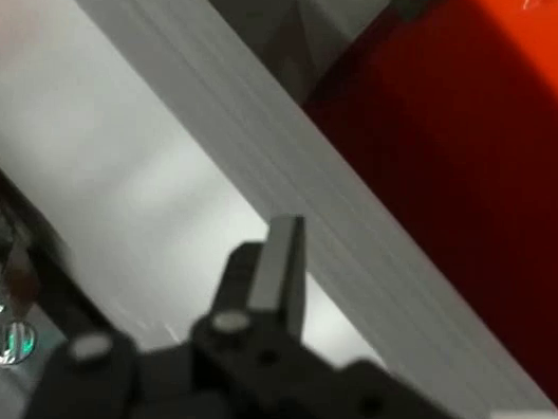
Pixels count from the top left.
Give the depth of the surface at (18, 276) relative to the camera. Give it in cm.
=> 61.1 cm.
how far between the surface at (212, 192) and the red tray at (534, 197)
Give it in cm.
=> 21.8 cm.
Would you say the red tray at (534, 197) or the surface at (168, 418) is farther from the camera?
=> The red tray at (534, 197).
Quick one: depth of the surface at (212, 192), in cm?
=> 28.6 cm.
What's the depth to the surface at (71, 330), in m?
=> 0.631 m.
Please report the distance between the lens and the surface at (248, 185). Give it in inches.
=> 10.5 in.
